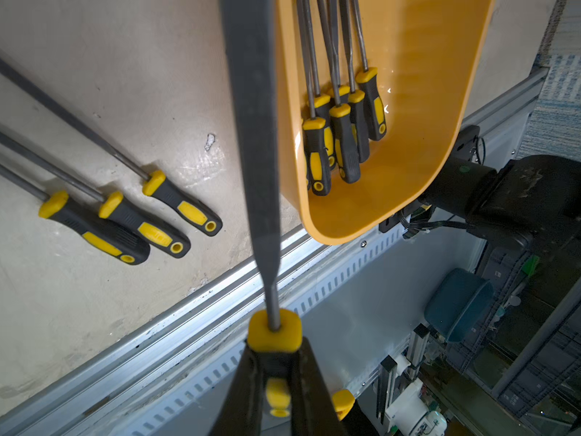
Question: The point at (352, 155) to the point at (484, 221), how far? [mm]
Answer: 162 mm.

Question: Report the depth value at the point at (125, 96). [mm]
Answer: 124 mm.

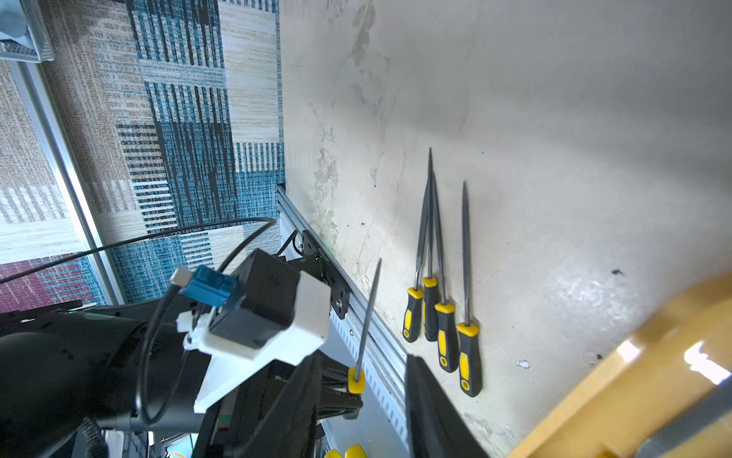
Question: The point at (112, 403) to the point at (606, 206), how far? [mm]
Answer: 278 mm.

Question: Report the depth value at the point at (365, 212). [mm]
Answer: 351 mm.

